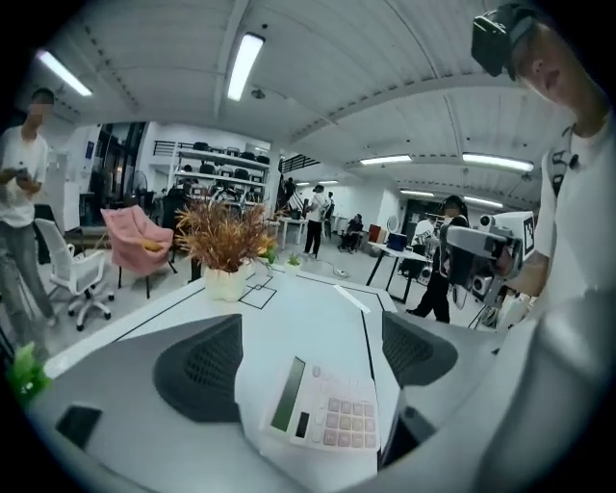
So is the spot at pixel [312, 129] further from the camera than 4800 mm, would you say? nope
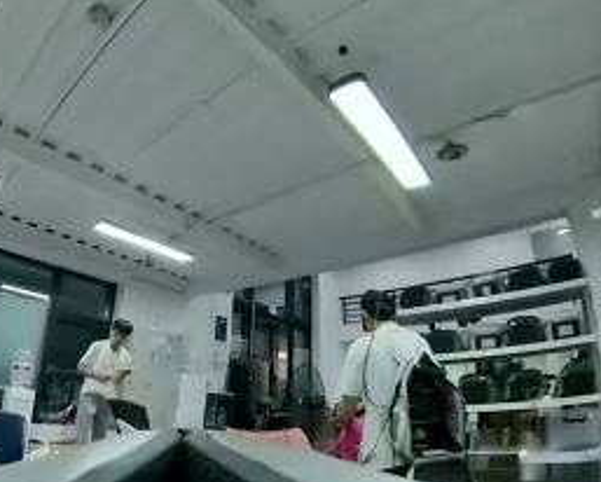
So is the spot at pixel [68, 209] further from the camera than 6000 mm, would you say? nope
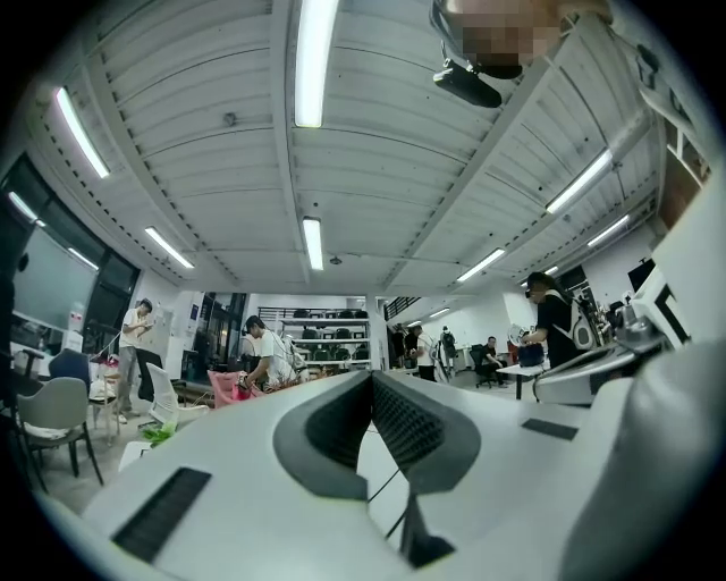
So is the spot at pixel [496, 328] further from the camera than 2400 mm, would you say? yep
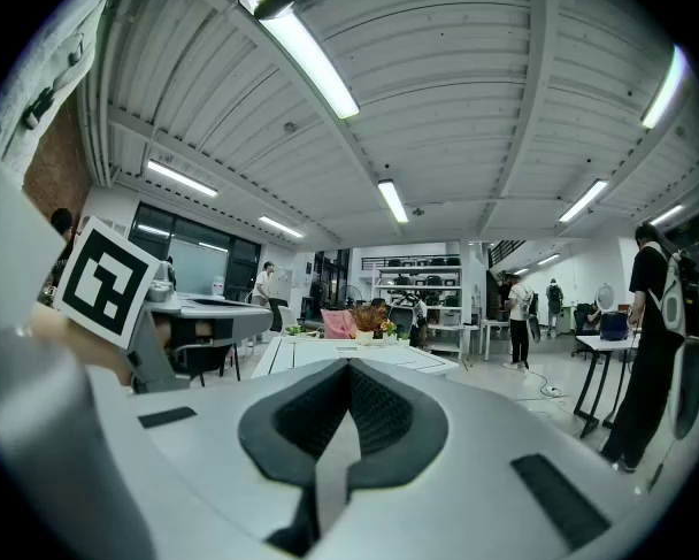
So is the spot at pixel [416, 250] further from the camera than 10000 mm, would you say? nope
